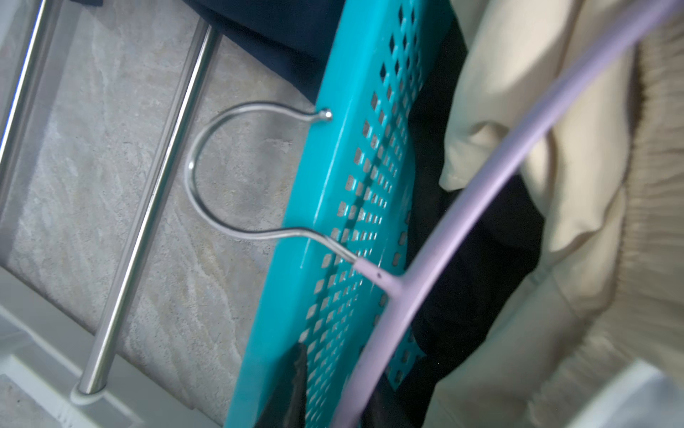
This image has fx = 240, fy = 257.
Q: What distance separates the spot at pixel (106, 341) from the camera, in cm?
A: It's roughly 18.7 cm from the lens.
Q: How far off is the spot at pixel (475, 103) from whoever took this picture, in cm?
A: I'd estimate 8.4 cm.
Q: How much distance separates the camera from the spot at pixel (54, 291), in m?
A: The camera is 0.237 m from the spot at pixel (54, 291).
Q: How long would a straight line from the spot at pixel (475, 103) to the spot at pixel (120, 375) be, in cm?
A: Looks like 30.9 cm.
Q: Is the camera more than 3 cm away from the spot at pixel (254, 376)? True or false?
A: True
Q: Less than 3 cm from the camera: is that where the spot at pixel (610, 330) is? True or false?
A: False
